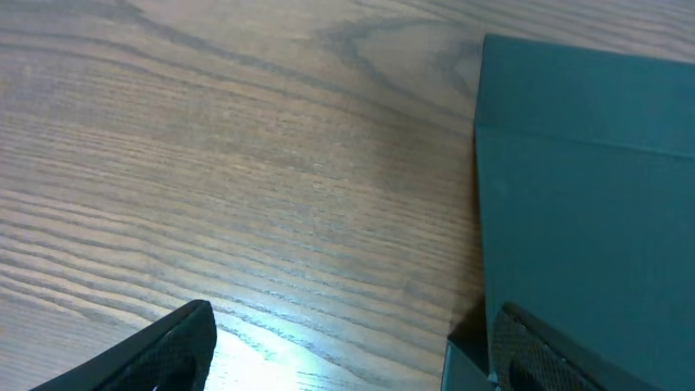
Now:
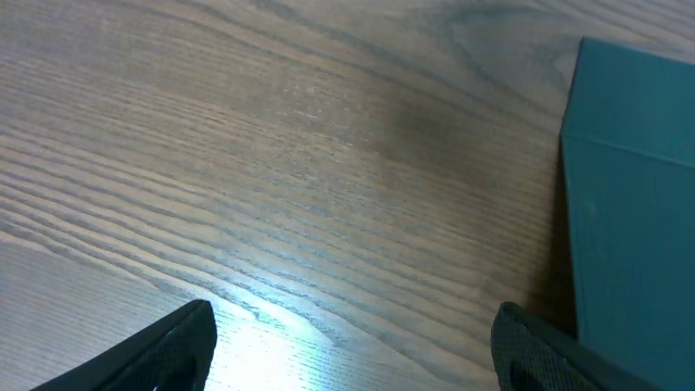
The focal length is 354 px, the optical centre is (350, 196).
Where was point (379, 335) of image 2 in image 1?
[306, 344]
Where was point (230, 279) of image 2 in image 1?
[158, 302]
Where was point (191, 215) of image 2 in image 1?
[118, 243]
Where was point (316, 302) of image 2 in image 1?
[243, 317]
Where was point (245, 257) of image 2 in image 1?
[172, 280]
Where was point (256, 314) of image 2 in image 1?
hidden
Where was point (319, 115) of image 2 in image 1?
[235, 137]
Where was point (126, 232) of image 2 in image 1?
[54, 266]
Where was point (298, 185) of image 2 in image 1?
[218, 205]
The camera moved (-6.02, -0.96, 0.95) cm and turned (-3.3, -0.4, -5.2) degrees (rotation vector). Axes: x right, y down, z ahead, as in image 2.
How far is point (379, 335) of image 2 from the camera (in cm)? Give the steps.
Same point in image 1: (306, 344)
Lens distortion: small
Without the rotation = (306, 344) rotated by (3.3, 0.4, 5.2) degrees = (297, 316)
Disparity in x = 297 − 379 = -82 px
Pixels from centre = 297 − 350 = -53 px
Depth = (focal length × move right − pixels from centre × move ahead) / disparity = (354 × (-6.02) − (-53) × 0.95) / (-82) = (-2131.08 − (-50.35)) / (-82) = -2080.73 / (-82) = 25.4 cm
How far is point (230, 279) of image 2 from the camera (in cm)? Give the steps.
Same point in image 1: (158, 302)
Lens distortion: small
Without the rotation = (158, 302) rotated by (3.3, 0.4, 5.2) degrees = (156, 263)
Disparity in x = 156 − 230 = -74 px
Pixels from centre = 156 − 350 = -194 px
Depth = (focal length × move right − pixels from centre × move ahead) / disparity = (354 × (-6.02) − (-194) × 0.95) / (-74) = (-2131.08 − (-184.3)) / (-74) = -1946.78 / (-74) = 26.3 cm
